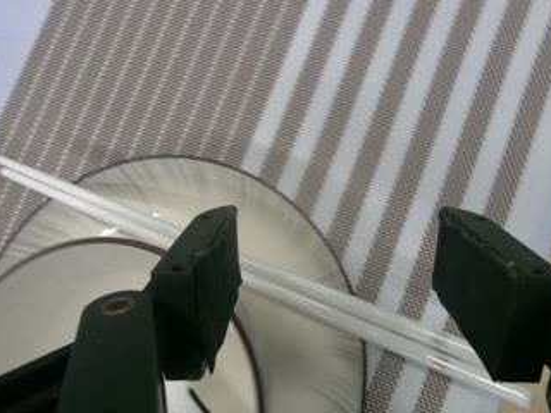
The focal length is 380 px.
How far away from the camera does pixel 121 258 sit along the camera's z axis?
0.14 m

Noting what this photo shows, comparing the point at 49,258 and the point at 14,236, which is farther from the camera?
the point at 14,236

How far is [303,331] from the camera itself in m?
0.18

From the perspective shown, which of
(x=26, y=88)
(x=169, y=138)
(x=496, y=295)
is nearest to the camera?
(x=496, y=295)

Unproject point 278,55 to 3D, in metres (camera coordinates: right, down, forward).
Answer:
(0.002, -0.084, 0.208)

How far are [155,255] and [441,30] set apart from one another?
7.16 inches

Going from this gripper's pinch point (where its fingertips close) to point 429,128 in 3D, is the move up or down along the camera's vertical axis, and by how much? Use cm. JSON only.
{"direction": "up", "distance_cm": 4.7}

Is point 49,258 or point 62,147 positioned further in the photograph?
point 62,147

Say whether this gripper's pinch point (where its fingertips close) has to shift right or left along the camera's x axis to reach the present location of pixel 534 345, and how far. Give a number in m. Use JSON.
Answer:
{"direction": "right", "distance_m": 0.032}

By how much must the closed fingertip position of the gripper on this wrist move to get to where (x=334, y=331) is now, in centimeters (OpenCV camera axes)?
(1.0, 5.0, 5.5)

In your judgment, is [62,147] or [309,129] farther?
[62,147]

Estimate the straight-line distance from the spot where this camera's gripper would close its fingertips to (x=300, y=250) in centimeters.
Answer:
6.5

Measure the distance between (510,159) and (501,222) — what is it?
0.107ft

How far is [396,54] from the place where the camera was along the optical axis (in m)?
0.20

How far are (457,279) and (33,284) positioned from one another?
143mm

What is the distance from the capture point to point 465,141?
18.4cm

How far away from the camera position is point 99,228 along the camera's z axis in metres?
0.20

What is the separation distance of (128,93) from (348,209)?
0.14 meters

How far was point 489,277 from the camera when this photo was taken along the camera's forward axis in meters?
0.07

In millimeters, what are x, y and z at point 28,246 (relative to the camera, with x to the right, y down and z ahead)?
(-119, 20, 190)

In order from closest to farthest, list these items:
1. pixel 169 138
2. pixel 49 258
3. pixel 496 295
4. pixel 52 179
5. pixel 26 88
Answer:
pixel 496 295 < pixel 49 258 < pixel 52 179 < pixel 169 138 < pixel 26 88

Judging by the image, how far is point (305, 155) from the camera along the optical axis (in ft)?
0.65

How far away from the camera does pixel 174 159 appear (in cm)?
17.5

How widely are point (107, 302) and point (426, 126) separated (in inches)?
6.76

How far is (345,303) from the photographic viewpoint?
155 mm

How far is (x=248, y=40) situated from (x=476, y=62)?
124 millimetres

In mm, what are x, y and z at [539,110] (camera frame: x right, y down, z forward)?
(134, -49, 180)
